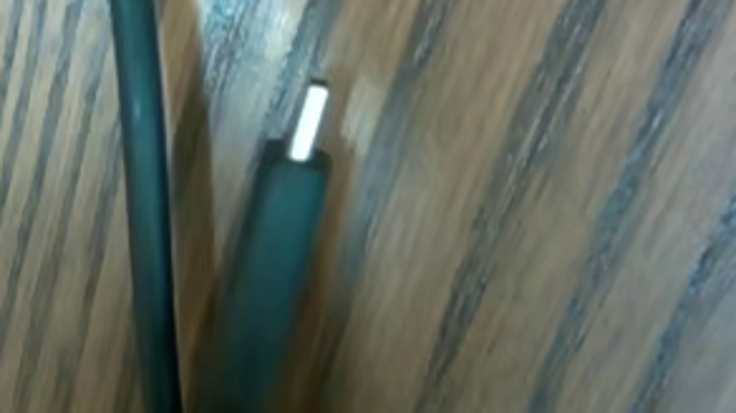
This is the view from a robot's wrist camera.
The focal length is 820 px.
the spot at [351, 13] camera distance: 81 mm
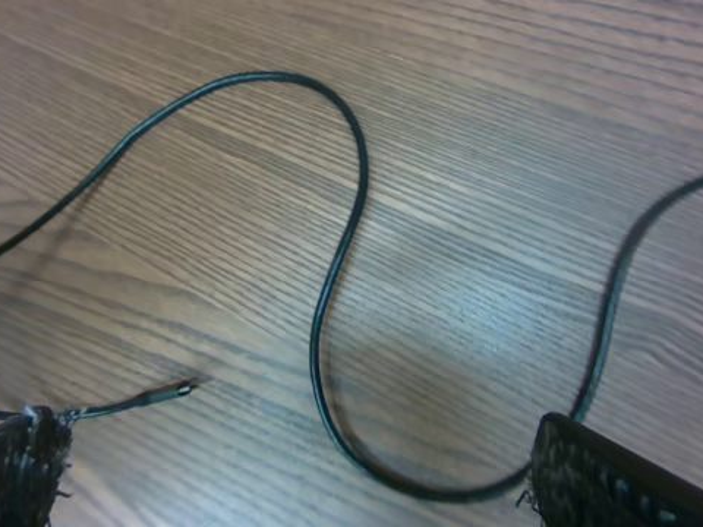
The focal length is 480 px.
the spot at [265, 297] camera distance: 264 mm
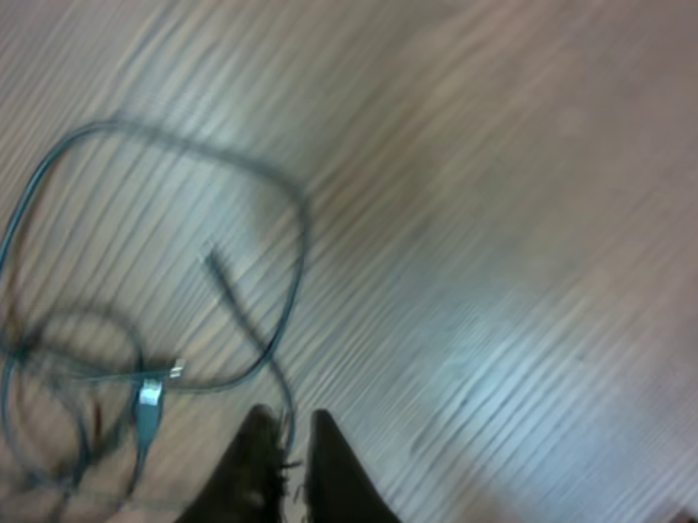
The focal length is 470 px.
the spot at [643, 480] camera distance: 357 mm
